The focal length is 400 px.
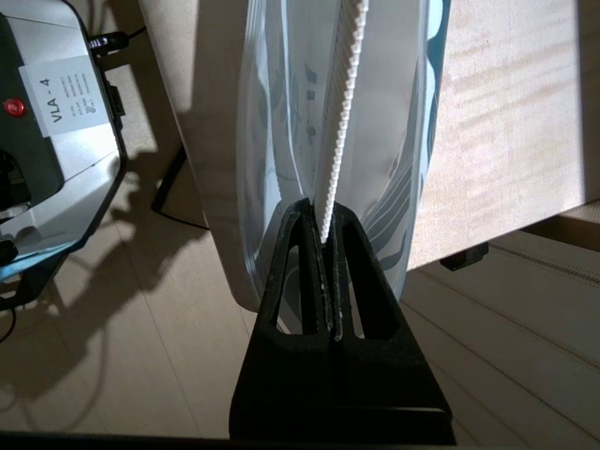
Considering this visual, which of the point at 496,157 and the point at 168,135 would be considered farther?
the point at 168,135

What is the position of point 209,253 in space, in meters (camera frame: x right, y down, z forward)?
(-0.228, 0.071, 1.002)

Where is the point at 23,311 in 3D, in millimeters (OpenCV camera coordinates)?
(-613, 192, 859)

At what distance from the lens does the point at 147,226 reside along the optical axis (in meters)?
0.930

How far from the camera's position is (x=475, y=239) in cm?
22.7

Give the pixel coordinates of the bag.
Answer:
(282, 125)

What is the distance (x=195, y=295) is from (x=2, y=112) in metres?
0.575

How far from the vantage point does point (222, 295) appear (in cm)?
103.2

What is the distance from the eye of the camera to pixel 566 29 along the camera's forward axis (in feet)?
0.710

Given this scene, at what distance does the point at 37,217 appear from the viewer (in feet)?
1.994

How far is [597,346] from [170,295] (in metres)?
0.832

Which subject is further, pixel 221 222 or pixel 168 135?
pixel 168 135

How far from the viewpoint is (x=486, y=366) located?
78.3 centimetres

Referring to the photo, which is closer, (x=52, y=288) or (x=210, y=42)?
(x=210, y=42)

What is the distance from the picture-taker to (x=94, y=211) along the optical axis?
0.647 meters

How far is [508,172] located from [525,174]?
12 millimetres

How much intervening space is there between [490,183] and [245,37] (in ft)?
0.487

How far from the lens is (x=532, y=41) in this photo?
0.212m

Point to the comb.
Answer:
[344, 93]
